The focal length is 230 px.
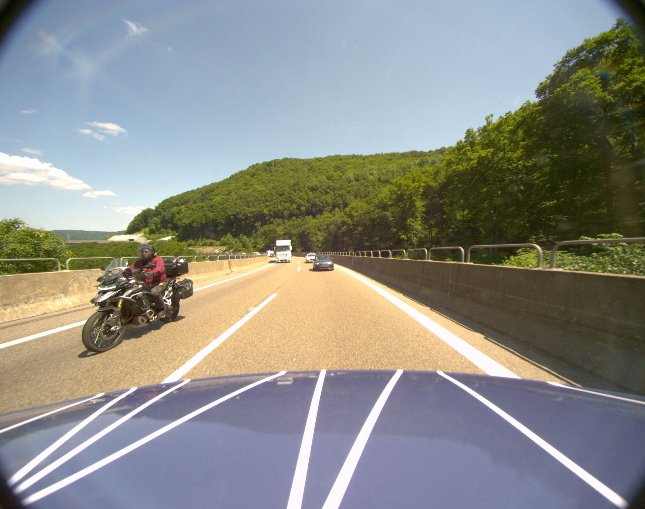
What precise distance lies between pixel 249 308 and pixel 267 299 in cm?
118

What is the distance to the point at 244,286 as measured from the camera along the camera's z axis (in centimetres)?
1197

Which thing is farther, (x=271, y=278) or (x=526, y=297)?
(x=271, y=278)

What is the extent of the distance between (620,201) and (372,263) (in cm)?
2575

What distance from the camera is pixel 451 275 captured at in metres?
5.68

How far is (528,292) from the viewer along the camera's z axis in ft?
11.6

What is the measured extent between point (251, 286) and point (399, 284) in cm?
725

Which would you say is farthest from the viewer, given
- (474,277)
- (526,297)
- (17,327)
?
(17,327)

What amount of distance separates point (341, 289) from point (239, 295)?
4.37 m

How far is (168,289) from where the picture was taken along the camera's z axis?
5062mm

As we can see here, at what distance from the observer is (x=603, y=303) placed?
8.47 feet

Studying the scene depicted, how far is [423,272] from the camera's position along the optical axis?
7.17 m

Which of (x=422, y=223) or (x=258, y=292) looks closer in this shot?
(x=258, y=292)

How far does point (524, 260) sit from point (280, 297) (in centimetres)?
1445

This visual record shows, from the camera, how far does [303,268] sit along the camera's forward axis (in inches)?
928

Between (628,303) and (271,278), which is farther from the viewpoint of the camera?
(271,278)

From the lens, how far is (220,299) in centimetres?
873

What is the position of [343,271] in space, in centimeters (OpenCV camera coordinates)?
(162, 118, 1913)

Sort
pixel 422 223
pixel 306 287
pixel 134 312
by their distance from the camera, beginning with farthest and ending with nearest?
pixel 422 223 > pixel 306 287 > pixel 134 312

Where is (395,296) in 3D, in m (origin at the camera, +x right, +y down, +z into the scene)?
(2.55, 1.39, 8.08)

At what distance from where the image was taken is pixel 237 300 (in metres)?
8.30

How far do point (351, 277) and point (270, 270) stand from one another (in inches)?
468

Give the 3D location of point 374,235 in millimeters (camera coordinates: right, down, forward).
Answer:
(17932, -7577, 79689)
